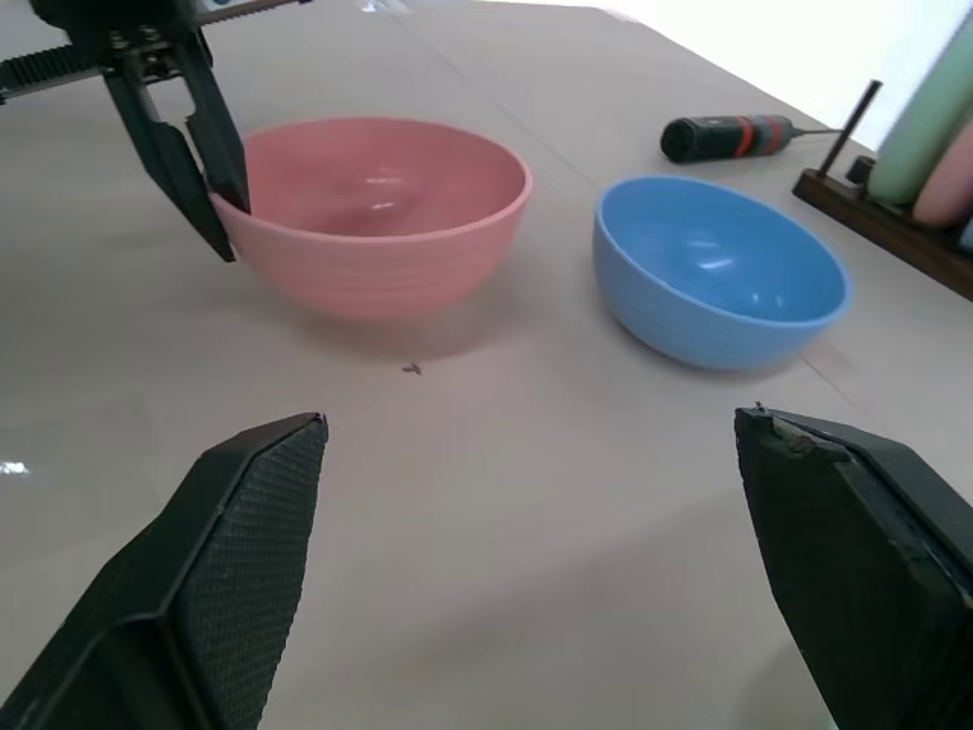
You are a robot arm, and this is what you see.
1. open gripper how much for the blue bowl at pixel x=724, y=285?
approximately 11.1 centimeters
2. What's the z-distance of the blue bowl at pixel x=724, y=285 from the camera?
approximately 35.6 centimeters
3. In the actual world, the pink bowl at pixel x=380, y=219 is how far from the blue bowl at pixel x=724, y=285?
approximately 20.5 centimeters
